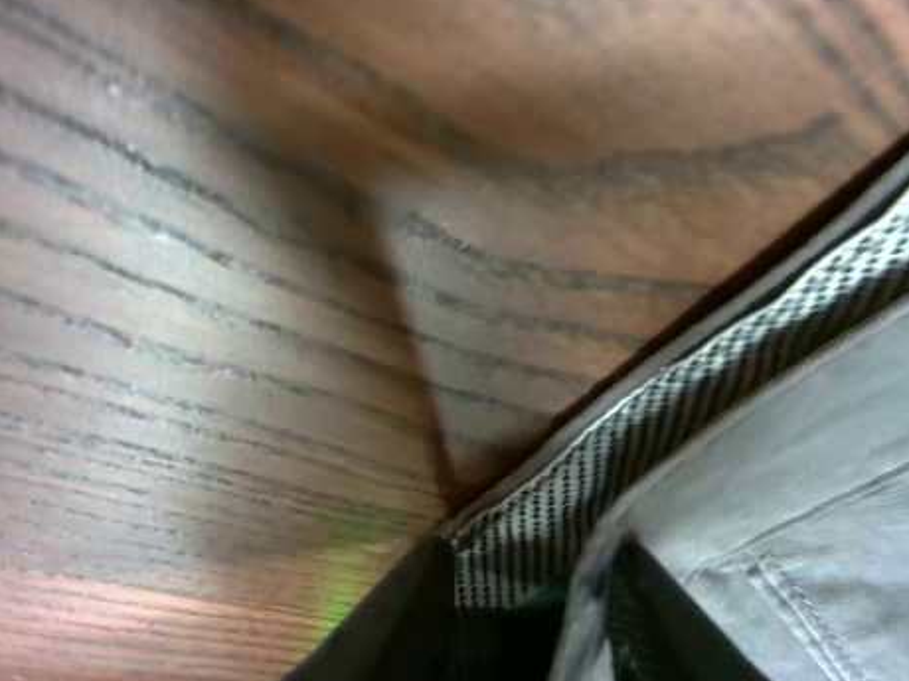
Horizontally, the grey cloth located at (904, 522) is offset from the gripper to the right.
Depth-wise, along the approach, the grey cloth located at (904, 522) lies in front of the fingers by 0.009 m.
